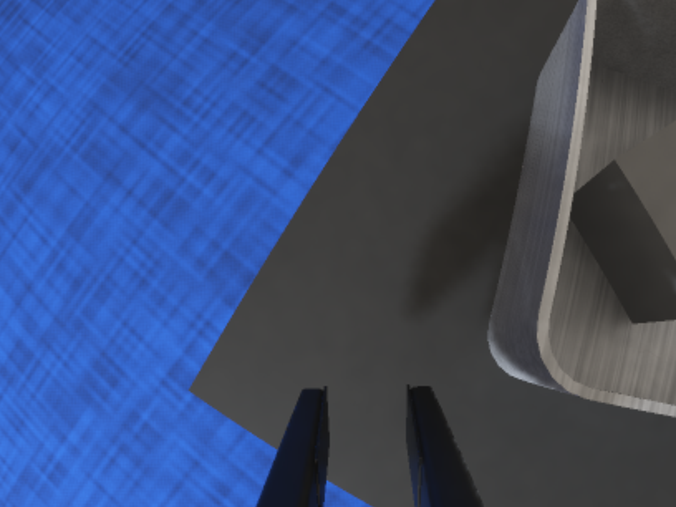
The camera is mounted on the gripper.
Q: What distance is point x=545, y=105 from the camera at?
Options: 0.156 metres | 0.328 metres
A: 0.156 metres
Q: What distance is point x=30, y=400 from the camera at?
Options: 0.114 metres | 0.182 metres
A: 0.182 metres
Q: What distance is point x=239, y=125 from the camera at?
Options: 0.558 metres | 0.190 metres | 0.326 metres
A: 0.190 metres
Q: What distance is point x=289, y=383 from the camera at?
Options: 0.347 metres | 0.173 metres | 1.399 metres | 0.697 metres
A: 0.173 metres
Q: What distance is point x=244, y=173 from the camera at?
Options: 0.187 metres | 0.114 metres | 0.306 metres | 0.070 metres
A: 0.187 metres
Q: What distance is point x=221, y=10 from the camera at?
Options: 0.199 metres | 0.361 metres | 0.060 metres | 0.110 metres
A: 0.199 metres
